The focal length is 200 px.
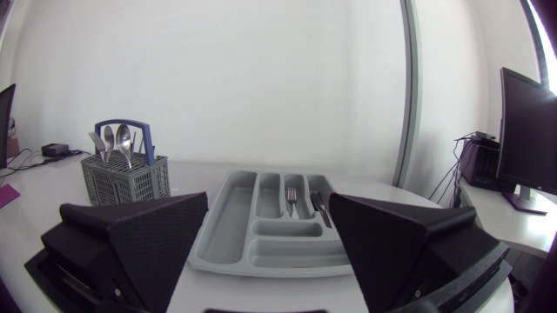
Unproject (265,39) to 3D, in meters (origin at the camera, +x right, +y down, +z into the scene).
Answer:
(-0.019, -0.433, 0.719)

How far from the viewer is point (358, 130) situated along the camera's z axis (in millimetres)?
822

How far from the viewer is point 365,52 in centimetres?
74.8

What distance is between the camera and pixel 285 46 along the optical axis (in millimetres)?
730

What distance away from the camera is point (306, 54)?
29.18 inches

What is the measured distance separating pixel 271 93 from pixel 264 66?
115mm

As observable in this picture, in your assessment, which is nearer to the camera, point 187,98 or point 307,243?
point 307,243

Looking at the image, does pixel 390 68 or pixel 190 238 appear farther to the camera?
pixel 390 68

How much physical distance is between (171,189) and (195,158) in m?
0.285

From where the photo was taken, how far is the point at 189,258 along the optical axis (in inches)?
9.43

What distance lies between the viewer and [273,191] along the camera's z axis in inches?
22.14

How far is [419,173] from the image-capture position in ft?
2.885

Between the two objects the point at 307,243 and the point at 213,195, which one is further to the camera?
the point at 213,195

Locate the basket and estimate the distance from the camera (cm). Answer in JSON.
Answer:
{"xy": [126, 175], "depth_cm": 30.5}

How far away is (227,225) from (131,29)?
3.176 feet

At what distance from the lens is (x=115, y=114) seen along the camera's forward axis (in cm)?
73.1

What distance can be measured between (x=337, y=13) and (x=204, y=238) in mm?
948

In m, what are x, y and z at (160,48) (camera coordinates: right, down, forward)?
(-0.480, -0.430, 0.690)

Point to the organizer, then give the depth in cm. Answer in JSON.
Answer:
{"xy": [236, 221], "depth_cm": 40.7}
